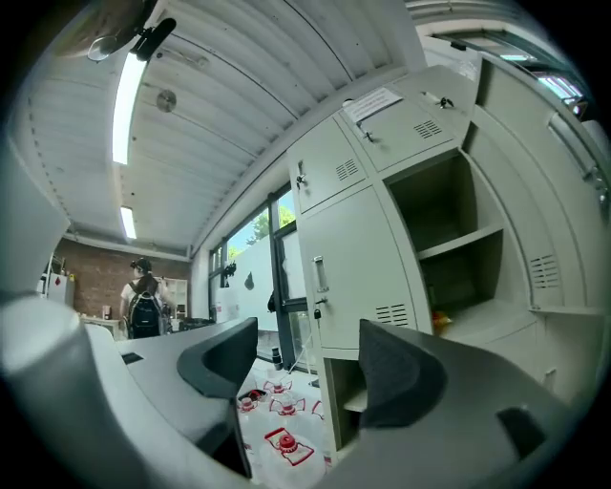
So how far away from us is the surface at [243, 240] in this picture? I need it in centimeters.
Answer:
237.3cm.
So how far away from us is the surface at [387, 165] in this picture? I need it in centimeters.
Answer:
34.9cm.
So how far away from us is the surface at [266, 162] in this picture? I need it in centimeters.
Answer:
161.6cm.
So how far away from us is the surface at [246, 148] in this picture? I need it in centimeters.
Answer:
154.5cm.
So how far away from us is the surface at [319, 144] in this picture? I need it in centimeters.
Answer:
54.0cm.
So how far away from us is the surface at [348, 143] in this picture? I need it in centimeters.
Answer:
44.5cm.
